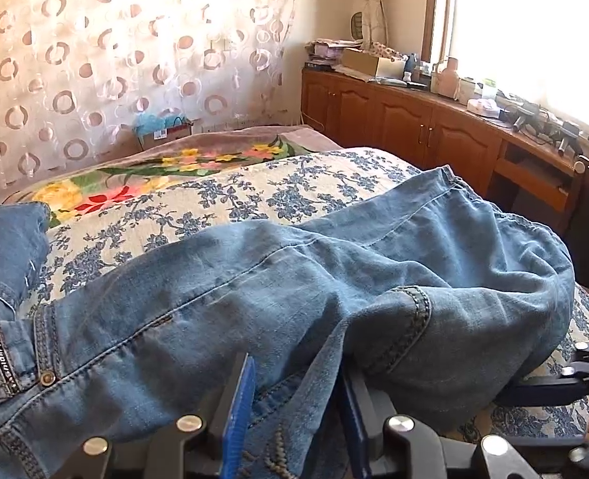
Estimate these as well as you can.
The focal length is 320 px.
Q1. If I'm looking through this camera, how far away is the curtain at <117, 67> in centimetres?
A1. 144.4cm

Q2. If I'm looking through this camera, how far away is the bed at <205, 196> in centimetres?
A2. 35.9cm

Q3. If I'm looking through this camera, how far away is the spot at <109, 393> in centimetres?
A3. 11.6cm

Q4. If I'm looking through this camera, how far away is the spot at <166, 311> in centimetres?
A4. 15.0cm

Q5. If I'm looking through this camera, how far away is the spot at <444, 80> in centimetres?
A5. 144.2cm

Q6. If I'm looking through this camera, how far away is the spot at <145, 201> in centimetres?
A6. 35.1cm

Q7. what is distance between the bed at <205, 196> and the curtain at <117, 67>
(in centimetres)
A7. 172.7cm

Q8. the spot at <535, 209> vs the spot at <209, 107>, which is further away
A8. the spot at <209, 107>

